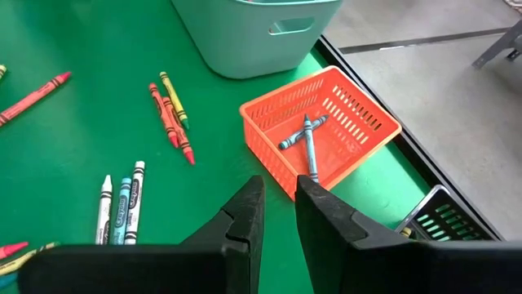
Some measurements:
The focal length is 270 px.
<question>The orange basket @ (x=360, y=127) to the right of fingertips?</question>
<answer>yes</answer>
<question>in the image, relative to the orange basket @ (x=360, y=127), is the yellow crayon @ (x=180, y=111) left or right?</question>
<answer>left</answer>
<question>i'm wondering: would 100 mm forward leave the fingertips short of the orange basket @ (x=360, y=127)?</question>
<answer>yes</answer>
